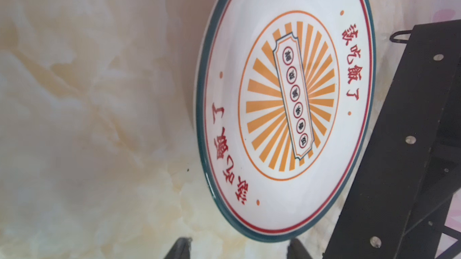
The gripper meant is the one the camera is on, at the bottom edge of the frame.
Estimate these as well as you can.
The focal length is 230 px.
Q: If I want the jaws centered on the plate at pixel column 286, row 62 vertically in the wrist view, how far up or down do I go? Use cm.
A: 5 up
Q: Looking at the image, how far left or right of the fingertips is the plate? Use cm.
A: 4 to the right
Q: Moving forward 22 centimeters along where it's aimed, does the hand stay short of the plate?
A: nope
